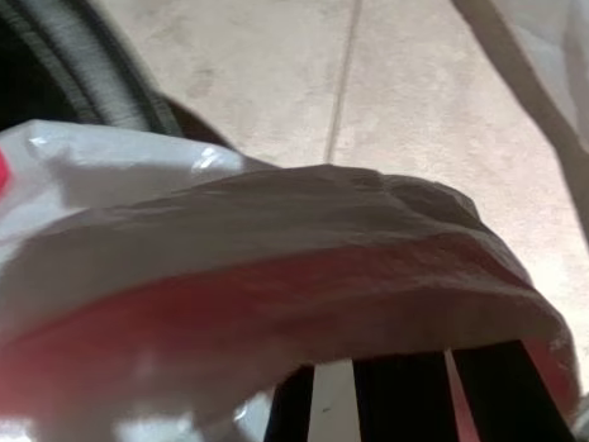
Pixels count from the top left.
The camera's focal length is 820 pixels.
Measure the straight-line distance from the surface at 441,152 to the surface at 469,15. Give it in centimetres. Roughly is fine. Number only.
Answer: 7
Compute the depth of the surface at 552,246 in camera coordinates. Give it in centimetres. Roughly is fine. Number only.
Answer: 40
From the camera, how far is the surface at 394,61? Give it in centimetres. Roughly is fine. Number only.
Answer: 42
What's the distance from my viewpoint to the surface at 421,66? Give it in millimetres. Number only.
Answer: 418
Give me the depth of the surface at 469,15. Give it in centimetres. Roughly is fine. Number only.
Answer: 42
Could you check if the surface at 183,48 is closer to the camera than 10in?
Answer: No
